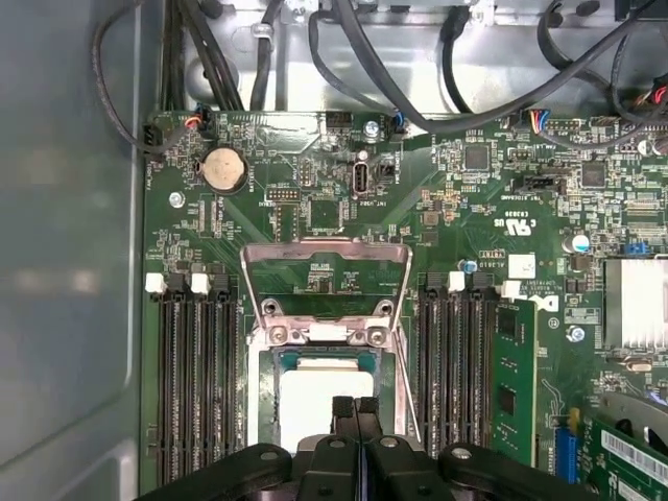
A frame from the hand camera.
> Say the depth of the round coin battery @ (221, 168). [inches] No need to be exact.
8 in.
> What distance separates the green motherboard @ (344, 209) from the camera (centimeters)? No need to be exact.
20 cm.
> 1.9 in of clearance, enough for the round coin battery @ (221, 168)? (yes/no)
Yes.
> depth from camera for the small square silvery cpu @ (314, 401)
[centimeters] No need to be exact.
19 cm.
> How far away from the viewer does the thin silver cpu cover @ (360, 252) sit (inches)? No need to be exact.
8 in.
